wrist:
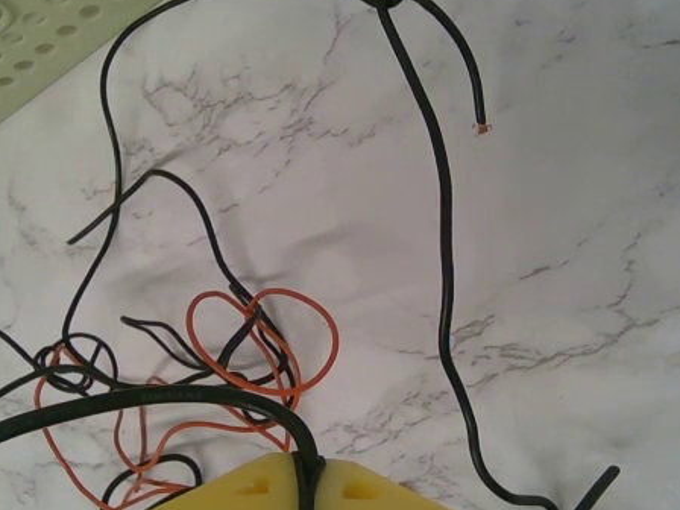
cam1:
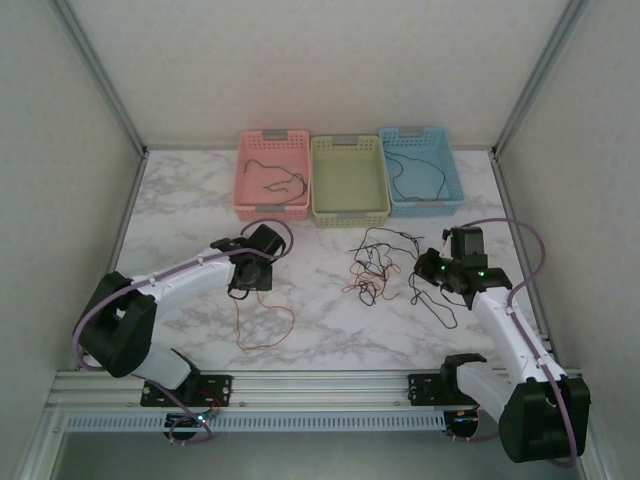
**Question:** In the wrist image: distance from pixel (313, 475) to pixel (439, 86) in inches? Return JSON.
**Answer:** {"value_in": 5.6}

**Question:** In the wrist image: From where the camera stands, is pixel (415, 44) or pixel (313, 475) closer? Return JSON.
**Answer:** {"value": "pixel (313, 475)"}

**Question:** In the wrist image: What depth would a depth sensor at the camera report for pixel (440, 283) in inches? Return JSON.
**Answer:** {"value_in": 7.5}

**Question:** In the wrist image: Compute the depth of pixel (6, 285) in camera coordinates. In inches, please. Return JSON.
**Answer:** {"value_in": 11.5}

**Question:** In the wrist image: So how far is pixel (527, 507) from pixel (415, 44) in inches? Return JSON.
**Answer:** {"value_in": 5.8}

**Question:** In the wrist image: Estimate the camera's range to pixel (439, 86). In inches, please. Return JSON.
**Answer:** {"value_in": 7.6}

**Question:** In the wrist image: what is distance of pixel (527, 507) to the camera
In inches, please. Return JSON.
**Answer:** {"value_in": 7.0}

